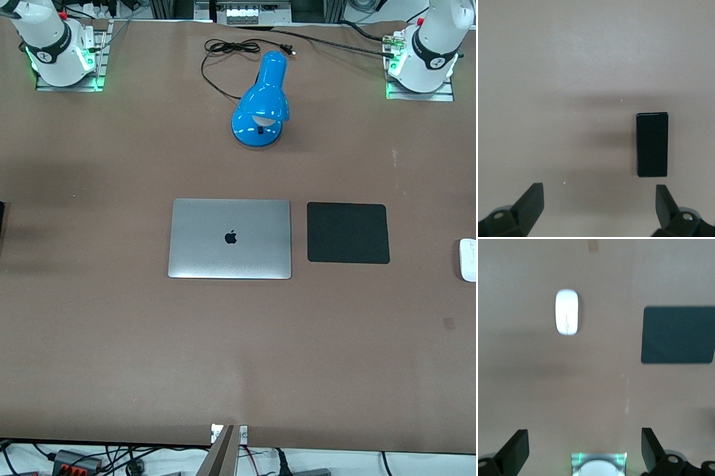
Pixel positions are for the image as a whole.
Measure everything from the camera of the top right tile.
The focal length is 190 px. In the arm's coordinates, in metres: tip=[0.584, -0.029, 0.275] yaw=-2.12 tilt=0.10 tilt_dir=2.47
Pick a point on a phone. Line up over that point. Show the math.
Phone: pixel (652, 144)
Spot straight below the gripper: (609, 118)
Offset right in the picture ≈ 0.099 m
Offset up in the picture ≈ -0.061 m
Picture right, in the arm's axes = (cos(yaw), sin(yaw)) = (cos(-2.12), sin(-2.12)) = (-0.522, -0.853)
Picture up, in the arm's axes = (-sin(yaw), cos(yaw)) = (0.853, -0.522)
Move = offset right * picture right + offset up * picture up = 0.099 * (-0.522, -0.853) + (-0.061) * (0.853, -0.522) = (-0.104, -0.053) m
New position = tip + move = (0.584, -0.029) + (-0.104, -0.053) = (0.480, -0.082) m
Length of the move = sqrt((-0.104)^2 + (-0.053)^2) = 0.117 m
Lined up before the move (within 0.02 m)? 0.117 >= 0.02, so no
